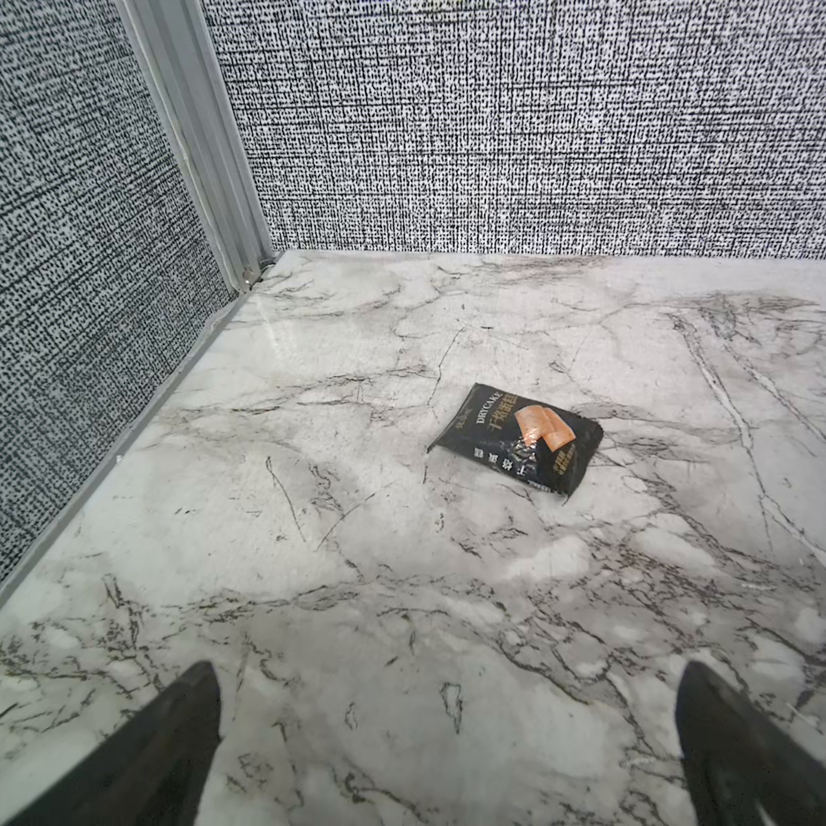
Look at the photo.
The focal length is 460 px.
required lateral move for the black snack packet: right
